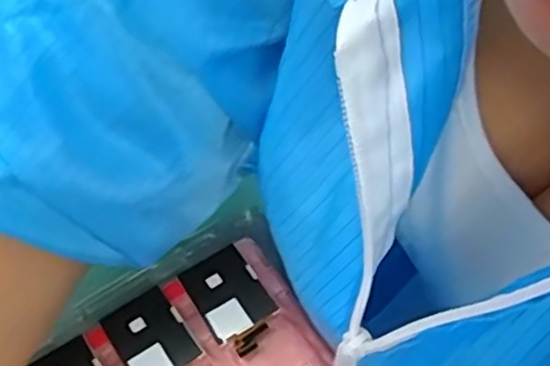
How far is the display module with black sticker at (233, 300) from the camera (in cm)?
34.8
